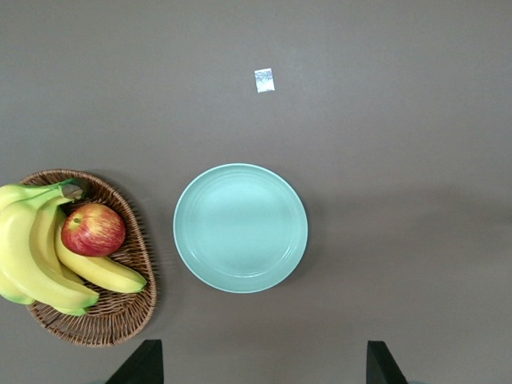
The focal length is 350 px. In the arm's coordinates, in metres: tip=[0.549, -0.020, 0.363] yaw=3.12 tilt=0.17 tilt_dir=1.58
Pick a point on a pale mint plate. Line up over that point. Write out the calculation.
Pale mint plate: at (241, 226)
Where the gripper would land: (279, 198)
Offset right in the image ≈ -0.058 m
Offset up in the image ≈ -0.044 m
Image right, in the arm's axes = (cos(yaw), sin(yaw)) = (cos(3.12), sin(3.12)) = (-1.000, 0.022)
Image up, in the arm's axes = (-sin(yaw), cos(yaw)) = (-0.022, -1.000)
Move = offset right × image right + offset up × image up = -0.058 × (-1.000, 0.022) + (-0.044) × (-0.022, -1.000) = (0.059, 0.043) m
New position = tip + move = (0.549, -0.020) + (0.059, 0.043) = (0.608, 0.023) m
Distance to move = √(0.059² + 0.043²) = 0.073 m
Lined up before the move (within 0.02 m)? 0.073 ≥ 0.02, so no
